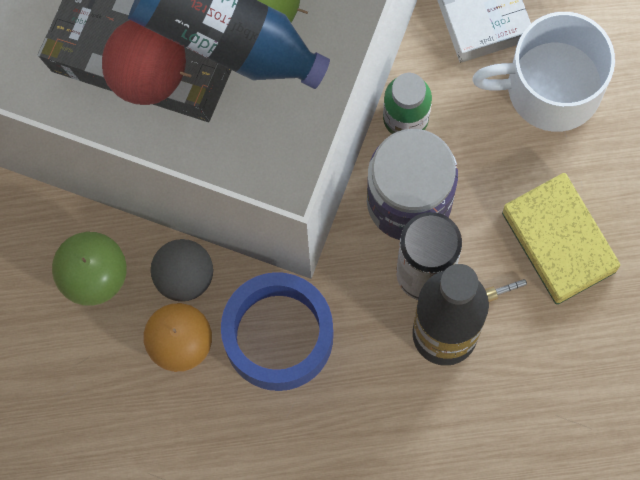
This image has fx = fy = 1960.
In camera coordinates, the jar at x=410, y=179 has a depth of 1.70m.
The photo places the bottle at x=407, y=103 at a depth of 1.74m.
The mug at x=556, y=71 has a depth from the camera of 1.83m.
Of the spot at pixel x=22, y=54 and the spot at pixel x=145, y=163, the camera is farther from the spot at pixel x=22, y=54.
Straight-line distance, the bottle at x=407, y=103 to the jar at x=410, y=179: 0.08m.
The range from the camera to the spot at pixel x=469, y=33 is 1.82m.
